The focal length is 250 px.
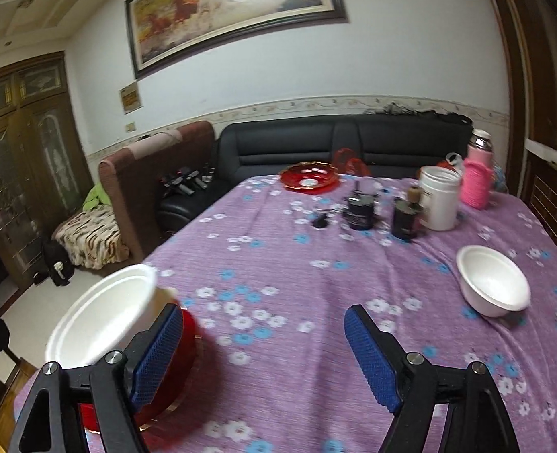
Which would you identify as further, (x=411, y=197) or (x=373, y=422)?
(x=411, y=197)

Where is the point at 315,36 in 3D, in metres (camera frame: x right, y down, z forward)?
(0.276, -1.300, 1.303)

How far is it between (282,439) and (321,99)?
1771mm

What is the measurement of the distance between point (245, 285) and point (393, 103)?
1604 mm

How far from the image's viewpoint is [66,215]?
2.24 metres

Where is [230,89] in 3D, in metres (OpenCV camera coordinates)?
(-0.350, -1.066, 1.674)

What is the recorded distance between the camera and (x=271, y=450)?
153 mm

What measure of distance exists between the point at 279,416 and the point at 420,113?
5.663 ft

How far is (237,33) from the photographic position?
140.1 centimetres

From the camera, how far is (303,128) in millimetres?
1478

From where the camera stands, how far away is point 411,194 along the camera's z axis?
0.38 metres

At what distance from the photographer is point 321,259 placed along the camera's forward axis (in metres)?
0.39

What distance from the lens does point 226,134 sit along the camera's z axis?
5.453 feet

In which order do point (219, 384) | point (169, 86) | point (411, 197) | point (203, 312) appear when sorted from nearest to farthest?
point (219, 384) → point (203, 312) → point (411, 197) → point (169, 86)

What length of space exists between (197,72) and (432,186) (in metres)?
1.97

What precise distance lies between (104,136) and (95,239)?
63.32 inches

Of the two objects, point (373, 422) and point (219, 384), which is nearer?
point (373, 422)

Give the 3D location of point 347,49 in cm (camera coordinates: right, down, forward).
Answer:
(47.9, -118.6, 129.5)

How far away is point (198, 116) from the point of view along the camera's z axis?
186.2cm

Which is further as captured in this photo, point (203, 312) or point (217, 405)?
point (203, 312)

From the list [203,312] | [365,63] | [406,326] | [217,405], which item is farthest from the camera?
[365,63]

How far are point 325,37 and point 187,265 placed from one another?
168.7 centimetres

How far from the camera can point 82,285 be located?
1.61 meters
